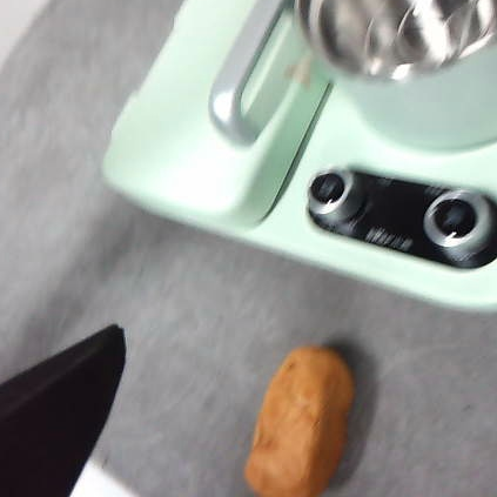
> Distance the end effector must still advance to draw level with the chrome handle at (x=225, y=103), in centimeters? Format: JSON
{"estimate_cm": 24.3}
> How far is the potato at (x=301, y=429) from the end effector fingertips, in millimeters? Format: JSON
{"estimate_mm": 213}
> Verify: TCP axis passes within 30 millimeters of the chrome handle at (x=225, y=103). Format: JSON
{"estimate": false}
